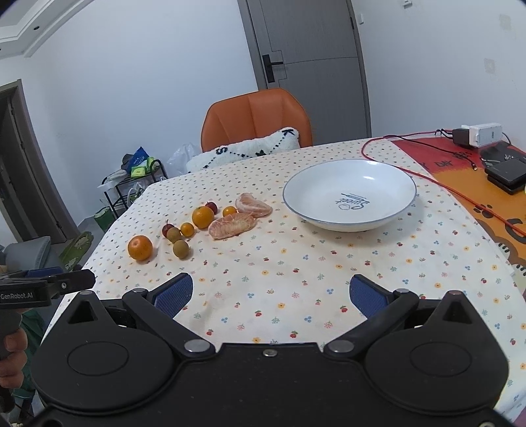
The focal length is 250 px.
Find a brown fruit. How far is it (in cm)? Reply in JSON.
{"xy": [139, 246], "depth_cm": 36.1}
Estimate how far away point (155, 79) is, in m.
1.687
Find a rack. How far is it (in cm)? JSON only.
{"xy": [121, 203], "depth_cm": 214.8}
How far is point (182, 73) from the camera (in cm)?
168.4
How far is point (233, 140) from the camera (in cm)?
105.8
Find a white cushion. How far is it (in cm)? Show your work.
Position in the image: (283, 140)
Opposite edges: (188, 161), (298, 136)
Apparent size = sqrt((298 - 188)^2 + (161 - 136)^2) = 113 px
Real size ≈ 47.1 cm
Depth = focal length * real size / apparent size = 250 * 47.1 / 113 = 104.2 cm
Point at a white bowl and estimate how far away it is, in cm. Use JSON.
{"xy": [353, 194], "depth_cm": 40.2}
